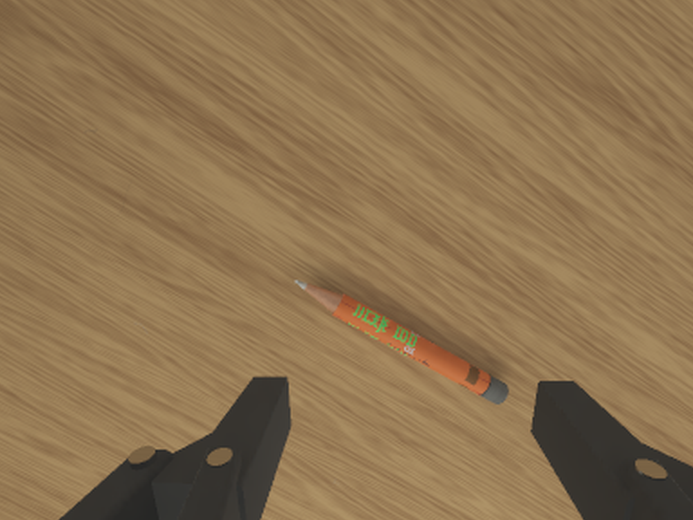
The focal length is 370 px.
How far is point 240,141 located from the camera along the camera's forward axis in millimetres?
194

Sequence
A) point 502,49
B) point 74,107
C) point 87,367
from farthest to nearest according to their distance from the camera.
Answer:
point 87,367 > point 74,107 > point 502,49

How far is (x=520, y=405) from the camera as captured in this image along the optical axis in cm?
21.8

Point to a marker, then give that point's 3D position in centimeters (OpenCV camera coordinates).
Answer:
(410, 343), at (3.6, 4.7, 20.0)

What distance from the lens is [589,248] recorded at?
19.0 centimetres

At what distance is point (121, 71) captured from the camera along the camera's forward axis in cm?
19.1

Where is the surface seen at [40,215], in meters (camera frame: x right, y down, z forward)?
(-0.172, -0.024, 0.215)

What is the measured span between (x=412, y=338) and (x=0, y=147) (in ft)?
0.801

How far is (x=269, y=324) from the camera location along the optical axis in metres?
0.219

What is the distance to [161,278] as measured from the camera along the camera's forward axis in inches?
8.59

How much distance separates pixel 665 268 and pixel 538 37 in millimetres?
133

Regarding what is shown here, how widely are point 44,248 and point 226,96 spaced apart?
0.141 meters

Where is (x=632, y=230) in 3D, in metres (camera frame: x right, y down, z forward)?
(0.147, -0.014, 0.186)

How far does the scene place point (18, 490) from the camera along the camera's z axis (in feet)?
0.902

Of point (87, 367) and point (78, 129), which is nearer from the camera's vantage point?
point (78, 129)

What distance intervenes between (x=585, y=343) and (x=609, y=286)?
3.5cm

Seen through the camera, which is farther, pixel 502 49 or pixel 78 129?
pixel 78 129

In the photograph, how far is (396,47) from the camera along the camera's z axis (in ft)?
0.578
